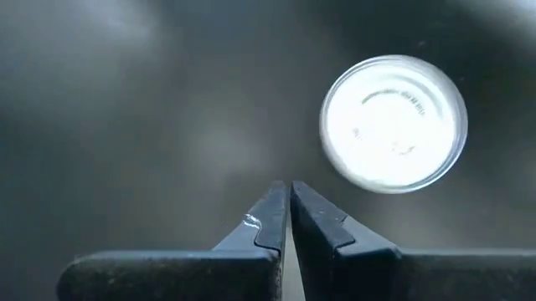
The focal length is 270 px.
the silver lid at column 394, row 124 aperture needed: 0.11 m
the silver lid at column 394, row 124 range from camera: 0.20 m
